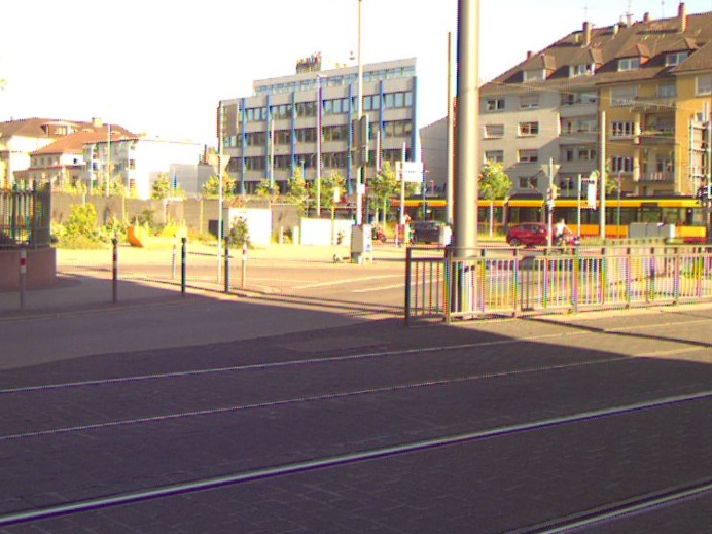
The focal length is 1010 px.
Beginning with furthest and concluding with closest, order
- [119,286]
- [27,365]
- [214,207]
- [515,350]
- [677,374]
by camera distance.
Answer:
[214,207] → [119,286] → [515,350] → [677,374] → [27,365]

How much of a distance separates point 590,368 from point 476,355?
1104 millimetres

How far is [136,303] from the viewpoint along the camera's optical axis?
15.0 metres

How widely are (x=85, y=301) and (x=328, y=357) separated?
647cm

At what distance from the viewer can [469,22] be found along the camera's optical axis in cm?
1418

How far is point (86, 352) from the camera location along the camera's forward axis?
30.2ft

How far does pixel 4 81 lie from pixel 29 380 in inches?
2145

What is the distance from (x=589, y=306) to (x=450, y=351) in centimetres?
553

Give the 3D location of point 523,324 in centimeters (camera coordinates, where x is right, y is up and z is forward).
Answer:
(196, -66, 1297)

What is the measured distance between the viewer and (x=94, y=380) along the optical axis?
26.0 feet

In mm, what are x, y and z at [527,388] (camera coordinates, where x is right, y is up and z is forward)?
(1264, -892, 8242)

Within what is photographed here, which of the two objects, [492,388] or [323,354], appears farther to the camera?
[323,354]

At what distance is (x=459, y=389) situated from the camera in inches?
320

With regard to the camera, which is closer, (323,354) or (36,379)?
(36,379)

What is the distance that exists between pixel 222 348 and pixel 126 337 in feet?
5.34

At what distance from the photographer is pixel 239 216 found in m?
49.4

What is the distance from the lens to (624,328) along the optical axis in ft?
42.5

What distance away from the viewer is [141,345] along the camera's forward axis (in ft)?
32.0

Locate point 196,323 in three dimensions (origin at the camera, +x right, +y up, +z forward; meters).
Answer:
(-2.00, -0.68, 12.47)

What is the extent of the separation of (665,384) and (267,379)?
10.9ft

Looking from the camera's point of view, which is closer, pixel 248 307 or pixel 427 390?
pixel 427 390

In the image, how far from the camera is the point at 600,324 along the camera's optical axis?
13.5 metres

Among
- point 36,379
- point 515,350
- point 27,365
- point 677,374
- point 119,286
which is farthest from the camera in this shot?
point 119,286
